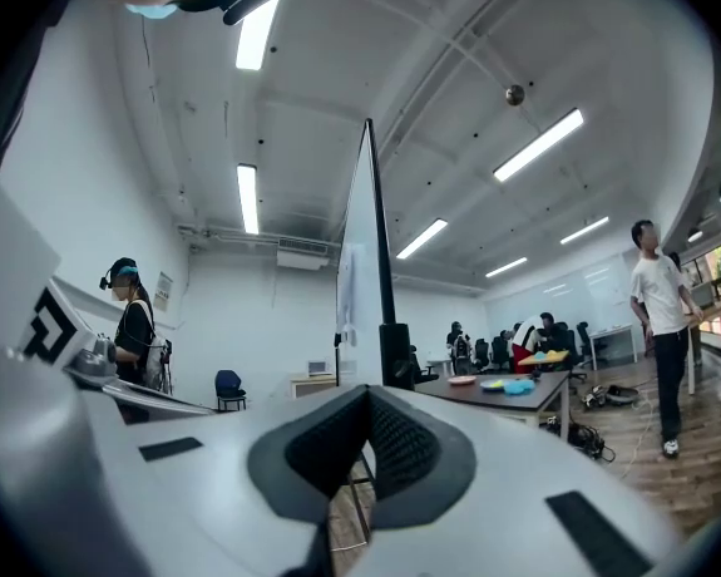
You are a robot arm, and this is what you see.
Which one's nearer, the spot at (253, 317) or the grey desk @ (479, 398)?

the grey desk @ (479, 398)

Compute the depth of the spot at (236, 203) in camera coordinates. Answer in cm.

approx. 247.1 cm

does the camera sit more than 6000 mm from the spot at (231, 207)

nope

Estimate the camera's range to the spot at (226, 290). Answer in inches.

approx. 120.6 in

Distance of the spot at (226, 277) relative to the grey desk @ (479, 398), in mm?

approx. 3999 mm

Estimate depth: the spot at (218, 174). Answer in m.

approx. 1.958 m

